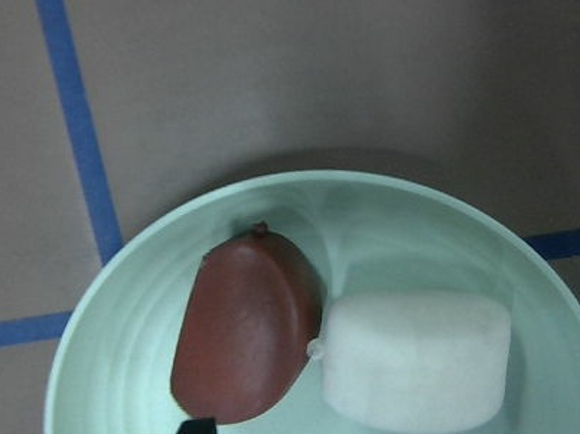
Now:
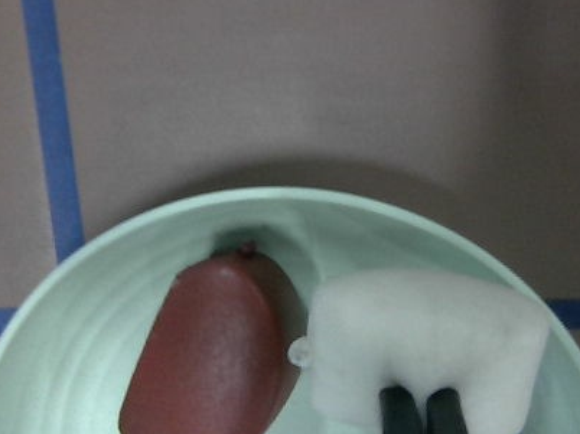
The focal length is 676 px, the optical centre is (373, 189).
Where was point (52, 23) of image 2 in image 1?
[72, 64]
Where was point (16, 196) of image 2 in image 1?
[61, 216]
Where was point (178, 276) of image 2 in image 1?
[204, 258]
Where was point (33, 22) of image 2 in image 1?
[56, 65]
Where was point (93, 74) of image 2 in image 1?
[111, 102]
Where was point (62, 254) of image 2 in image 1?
[106, 258]
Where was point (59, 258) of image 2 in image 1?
[104, 262]
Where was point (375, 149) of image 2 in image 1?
[359, 129]
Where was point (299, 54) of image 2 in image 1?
[282, 58]
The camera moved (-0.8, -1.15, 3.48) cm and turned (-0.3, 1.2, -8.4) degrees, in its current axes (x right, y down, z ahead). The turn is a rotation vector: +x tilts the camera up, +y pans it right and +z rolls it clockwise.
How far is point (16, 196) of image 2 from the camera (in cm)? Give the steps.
In image 1: (61, 216)
Lens distortion: small
Without the rotation = (61, 216) rotated by (0.3, -1.2, 8.4) degrees = (43, 165)
Disparity in y = 165 − 196 = -31 px
Pixels from centre = 165 − 189 = -24 px
Depth = (focal length × move down − pixels from centre × move ahead) ÷ disparity = (676 × (-1.15) − (-24) × 3.48) ÷ (-31) = (-777.4 − (-83.52)) ÷ (-31) = -693.88 ÷ (-31) = 22.4 cm
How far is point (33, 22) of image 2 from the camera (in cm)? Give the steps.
In image 1: (56, 65)
Lens distortion: small
Without the rotation = (56, 65) rotated by (0.3, -1.2, 8.4) degrees = (60, 14)
Disparity in x = 60 − 33 = 27 px
Pixels from centre = 60 − 373 = -313 px
Depth = (focal length × move right − pixels from centre × move ahead) ÷ disparity = (676 × (-0.8) − (-313) × 3.48) ÷ 27 = (-540.8 − (-1089.24)) ÷ 27 = 548.44 ÷ 27 = 20.3 cm
